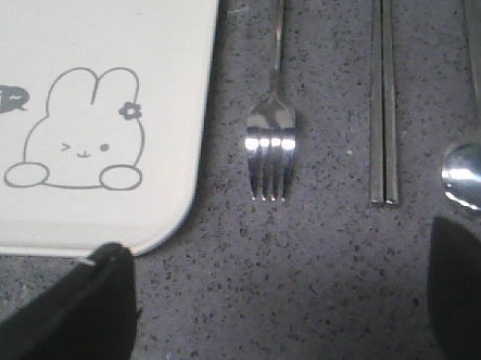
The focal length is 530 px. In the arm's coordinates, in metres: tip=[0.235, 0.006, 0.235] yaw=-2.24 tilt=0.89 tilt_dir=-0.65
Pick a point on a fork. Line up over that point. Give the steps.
Fork: at (269, 142)
Where the gripper would land: (297, 357)
Error right in the image ≈ -0.011 m
Error up in the image ≈ 0.100 m
Image right, in the arm's axes = (cos(yaw), sin(yaw)) = (cos(-2.24), sin(-2.24)) = (-0.620, -0.784)
Image up, in the arm's axes = (-sin(yaw), cos(yaw)) = (0.784, -0.620)
Move = error right * image right + error up * image up = -0.011 * (-0.620, -0.784) + 0.100 * (0.784, -0.620) = (0.085, -0.053) m
New position = tip + move = (0.235, 0.006) + (0.085, -0.053) = (0.320, -0.047) m
Distance to move = sqrt(0.085^2 + (-0.053)^2) = 0.100 m
Lined up to begin with (within 0.02 m)? 0.100 >= 0.02, so no
